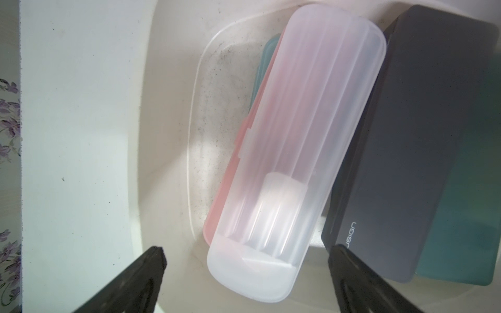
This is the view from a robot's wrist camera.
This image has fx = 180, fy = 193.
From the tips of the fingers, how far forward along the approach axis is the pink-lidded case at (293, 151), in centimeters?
6.0
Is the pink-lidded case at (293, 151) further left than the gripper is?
no
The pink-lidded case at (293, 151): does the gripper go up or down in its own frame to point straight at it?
up
